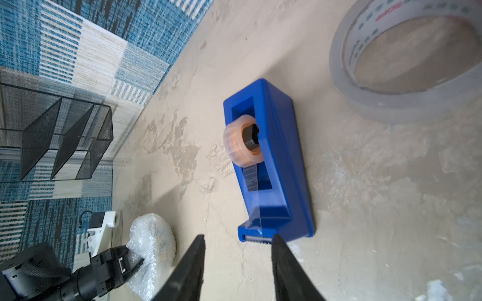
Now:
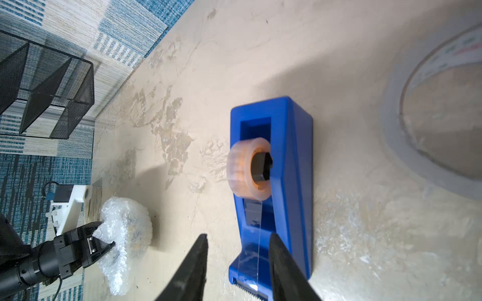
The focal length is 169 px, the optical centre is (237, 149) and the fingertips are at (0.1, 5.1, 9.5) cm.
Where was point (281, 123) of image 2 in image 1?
[260, 97]
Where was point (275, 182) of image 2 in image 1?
[263, 142]
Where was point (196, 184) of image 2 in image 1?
[207, 186]
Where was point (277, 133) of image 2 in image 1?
[258, 106]
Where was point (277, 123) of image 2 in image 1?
[257, 99]
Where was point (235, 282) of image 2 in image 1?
[244, 238]
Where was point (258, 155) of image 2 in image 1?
[247, 128]
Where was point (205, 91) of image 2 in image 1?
[205, 105]
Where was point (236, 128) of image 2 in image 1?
[229, 115]
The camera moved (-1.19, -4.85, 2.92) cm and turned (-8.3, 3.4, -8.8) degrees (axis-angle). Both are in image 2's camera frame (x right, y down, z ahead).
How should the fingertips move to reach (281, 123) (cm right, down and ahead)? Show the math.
Match in image 1: (260, 97)
Lens distortion: small
Corrected for the turn = (260, 97) rotated by (8.3, -3.4, 8.8) degrees = (261, 73)
Parallax in y = 73 − 123 = -50 px
Pixels from centre = 73 − 149 = -76 px
Depth = (focal length × move down − pixels from centre × move ahead) / parallax = (169 × (-4.85) − (-76) × 2.92) / (-50) = (-819.65 − (-221.92)) / (-50) = -597.73 / (-50) = 12.0 cm
Right of the camera = (x − centre x) × depth / focal length = (281 − 237) × 12.0 / 169 = 3.1 cm
Down from the camera = (y − centre y) × depth / focal length = (123 − 149) × 12.0 / 169 = -1.8 cm
Offset = (right, down, depth) − fingertips = (3.1, -1.8, 12.0) − (0.1, 5.1, 9.5) = (3.0, -6.9, 2.5) cm
Between the fingers? no
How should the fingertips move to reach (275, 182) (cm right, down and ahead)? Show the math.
Match in image 1: (263, 142)
Lens distortion: small
Corrected for the turn = (263, 142) rotated by (8.3, -3.4, 8.8) degrees = (256, 121)
Parallax in y = 121 − 182 = -61 px
Pixels from centre = 121 − 149 = -28 px
Depth = (focal length × move down − pixels from centre × move ahead) / parallax = (169 × (-4.85) − (-28) × 2.92) / (-61) = (-819.65 − (-81.76)) / (-61) = -737.89 / (-61) = 12.1 cm
Right of the camera ≈ 2.7 cm
Down from the camera ≈ 2.2 cm
Offset = (right, down, depth) − fingertips = (2.7, 2.2, 12.1) − (0.1, 5.1, 9.5) = (2.6, -2.9, 2.6) cm
Between the fingers? no
